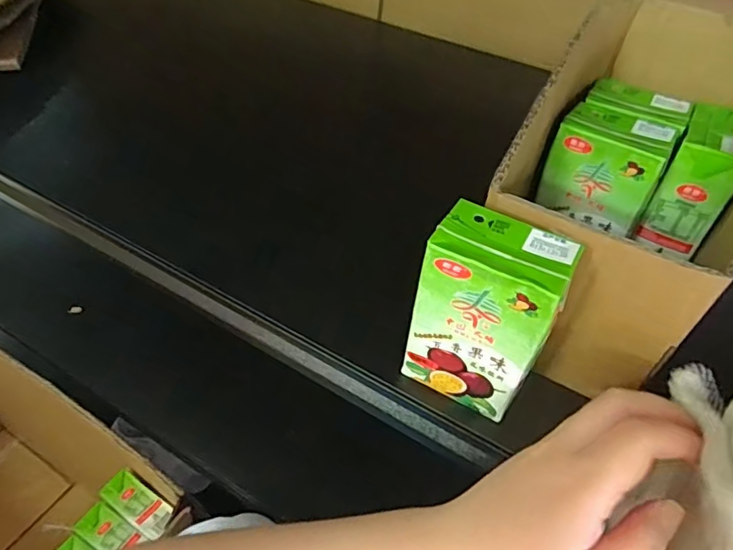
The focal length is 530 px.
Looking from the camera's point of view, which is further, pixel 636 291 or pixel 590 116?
pixel 590 116

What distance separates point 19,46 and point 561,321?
63.1cm

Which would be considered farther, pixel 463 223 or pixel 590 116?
pixel 590 116

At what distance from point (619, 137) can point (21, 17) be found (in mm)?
623

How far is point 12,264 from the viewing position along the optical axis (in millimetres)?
1216

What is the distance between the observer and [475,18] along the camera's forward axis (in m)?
0.731

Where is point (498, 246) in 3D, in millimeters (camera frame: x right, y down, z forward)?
(62, -13, 251)

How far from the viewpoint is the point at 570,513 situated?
0.213 metres

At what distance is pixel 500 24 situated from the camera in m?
0.723

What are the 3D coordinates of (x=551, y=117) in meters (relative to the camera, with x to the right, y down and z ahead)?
(0.116, -0.098, 0.335)

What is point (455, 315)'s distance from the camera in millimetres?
269

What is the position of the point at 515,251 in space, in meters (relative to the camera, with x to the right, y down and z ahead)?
(0.070, -0.011, 0.250)

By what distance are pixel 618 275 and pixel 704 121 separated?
0.556 ft

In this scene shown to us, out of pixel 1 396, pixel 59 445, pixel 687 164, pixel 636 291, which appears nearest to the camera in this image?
pixel 636 291

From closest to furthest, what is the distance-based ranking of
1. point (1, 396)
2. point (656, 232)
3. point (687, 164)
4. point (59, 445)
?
point (687, 164)
point (656, 232)
point (1, 396)
point (59, 445)

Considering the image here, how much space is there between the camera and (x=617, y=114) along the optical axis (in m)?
0.351

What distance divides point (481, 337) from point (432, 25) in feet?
2.010

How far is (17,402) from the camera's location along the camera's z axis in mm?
1121

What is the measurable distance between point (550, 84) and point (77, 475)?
53.02 inches

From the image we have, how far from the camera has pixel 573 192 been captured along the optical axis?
1.185 feet

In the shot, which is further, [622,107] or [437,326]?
[622,107]

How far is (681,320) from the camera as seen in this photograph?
261 millimetres

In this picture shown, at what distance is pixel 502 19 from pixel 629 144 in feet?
1.547
